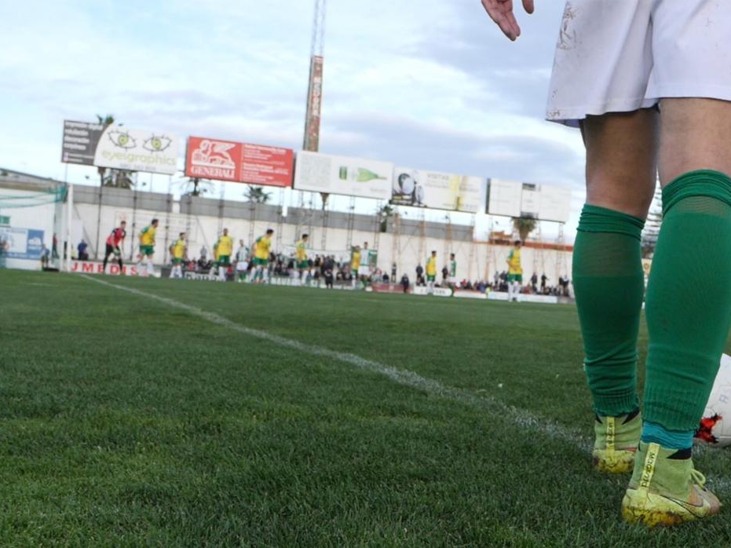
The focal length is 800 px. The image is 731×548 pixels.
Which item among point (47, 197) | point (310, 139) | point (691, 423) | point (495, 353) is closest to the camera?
point (691, 423)

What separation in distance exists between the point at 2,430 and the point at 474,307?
1313 cm

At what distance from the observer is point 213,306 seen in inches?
356

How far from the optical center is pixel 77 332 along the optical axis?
5.20 metres

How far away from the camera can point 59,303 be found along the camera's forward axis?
321 inches

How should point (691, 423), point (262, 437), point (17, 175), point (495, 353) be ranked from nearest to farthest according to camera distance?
point (691, 423) < point (262, 437) < point (495, 353) < point (17, 175)

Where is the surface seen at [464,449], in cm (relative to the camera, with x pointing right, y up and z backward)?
(25, -45, -204)

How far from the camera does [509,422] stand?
2490 millimetres

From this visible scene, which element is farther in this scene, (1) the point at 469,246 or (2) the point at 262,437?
(1) the point at 469,246

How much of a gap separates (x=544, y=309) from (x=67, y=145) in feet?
106

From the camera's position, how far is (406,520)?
141cm

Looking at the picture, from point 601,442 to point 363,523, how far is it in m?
0.77

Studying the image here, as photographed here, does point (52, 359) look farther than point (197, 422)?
Yes

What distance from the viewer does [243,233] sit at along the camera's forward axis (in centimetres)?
4495

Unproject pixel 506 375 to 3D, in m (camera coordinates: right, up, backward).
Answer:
(0.69, -0.49, -3.86)

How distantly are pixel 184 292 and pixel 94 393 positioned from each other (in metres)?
10.1

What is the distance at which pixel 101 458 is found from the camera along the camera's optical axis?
1.86 m

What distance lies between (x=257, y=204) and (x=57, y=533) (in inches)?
1787

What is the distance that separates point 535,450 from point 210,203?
44.5m

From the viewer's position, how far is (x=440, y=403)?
9.23ft

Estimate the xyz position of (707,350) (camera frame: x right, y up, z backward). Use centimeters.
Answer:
(67, -15, -153)

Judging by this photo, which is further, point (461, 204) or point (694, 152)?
point (461, 204)

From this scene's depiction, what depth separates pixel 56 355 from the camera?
3833 millimetres
